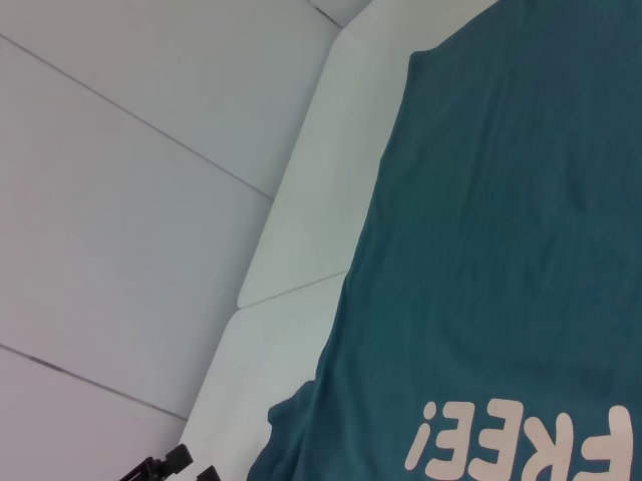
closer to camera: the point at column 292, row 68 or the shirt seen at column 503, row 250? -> the shirt seen at column 503, row 250
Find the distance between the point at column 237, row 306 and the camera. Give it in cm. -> 95.2cm
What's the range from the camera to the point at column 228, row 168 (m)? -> 1.000m
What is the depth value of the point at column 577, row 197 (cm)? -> 42.8cm
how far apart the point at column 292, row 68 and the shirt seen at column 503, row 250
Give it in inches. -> 28.9in
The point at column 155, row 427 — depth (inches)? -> 34.2in
